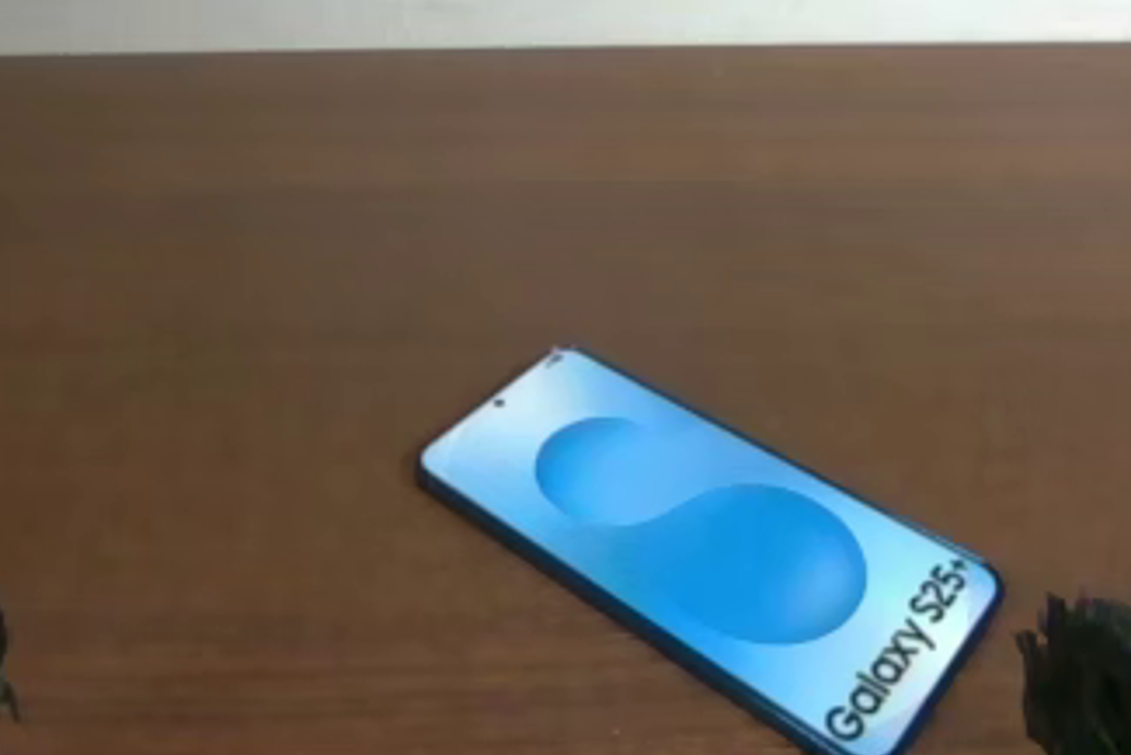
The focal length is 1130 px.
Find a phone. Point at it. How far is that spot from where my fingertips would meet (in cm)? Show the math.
Where the fingertips would meet: pixel (526, 652), depth: about 9.5 cm
Phone: pixel (819, 603), depth: about 29.7 cm
Forward = object depth - fingertip depth = 29.7 - 9.5 = 20.2 cm
Right of the fingertips: about 7.5 cm
Down from the fingertips: about 5.9 cm
Straight-line distance = sqrt(forward^2 + right^2 + down^2) = sqrt(20.2^2 + 7.5^2 + 5.9^2) = 22.3 cm
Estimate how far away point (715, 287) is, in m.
0.433
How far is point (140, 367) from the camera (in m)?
0.397
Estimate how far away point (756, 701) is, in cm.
27.6
